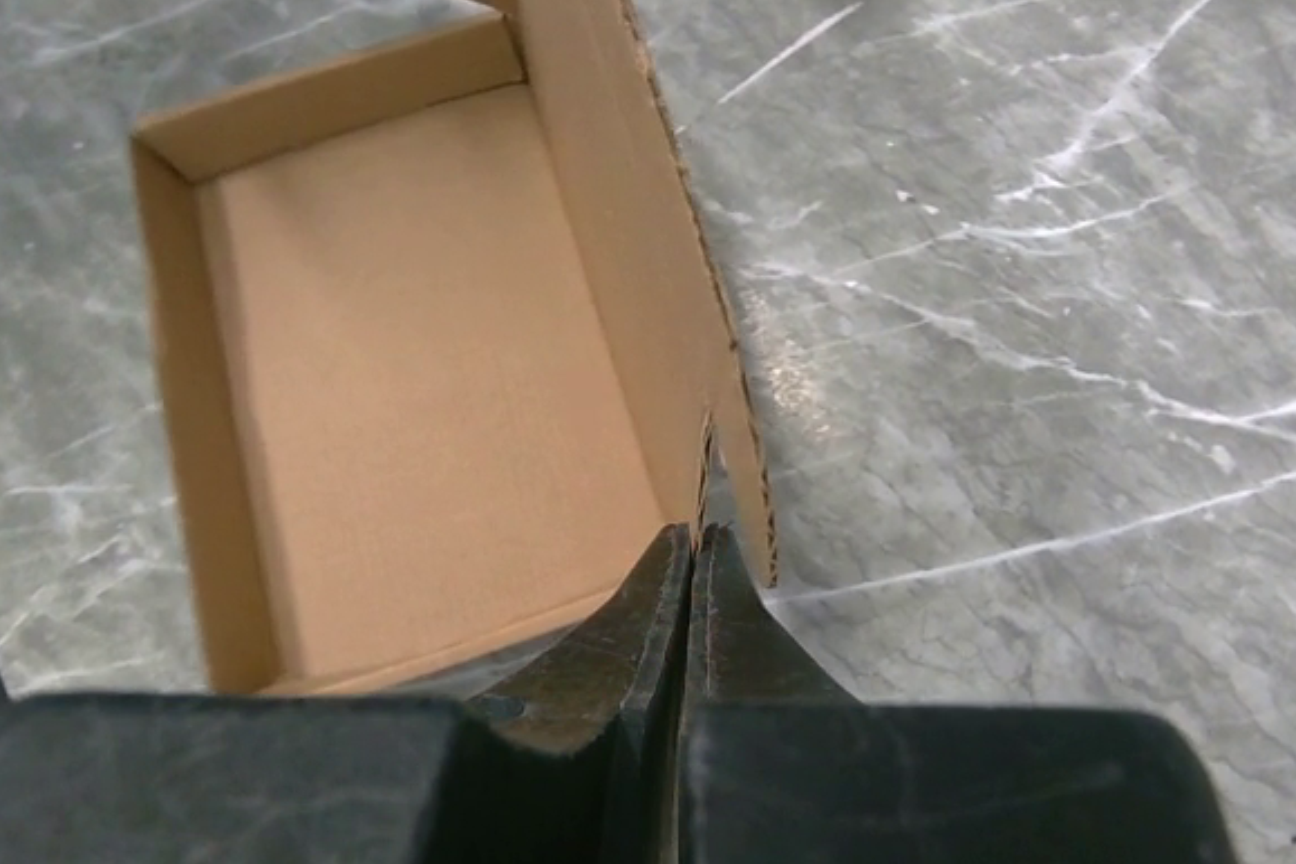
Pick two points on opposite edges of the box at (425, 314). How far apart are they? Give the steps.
Real span ≈ 21.0 cm
Edges: (363, 51), (505, 646)
Apparent span = √((505 - 363)² + (646 - 51)²) = 612 px
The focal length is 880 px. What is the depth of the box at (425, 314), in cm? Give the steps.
Distance = focal length · real span / apparent span = 880 · 21.0 / 612 = 30.2 cm
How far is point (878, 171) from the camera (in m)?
0.302
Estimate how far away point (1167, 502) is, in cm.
27.1
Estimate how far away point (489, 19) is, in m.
0.302
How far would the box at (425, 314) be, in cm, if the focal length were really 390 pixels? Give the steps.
Distance = focal length · real span / apparent span = 390 · 21.0 / 612 = 13.4 cm
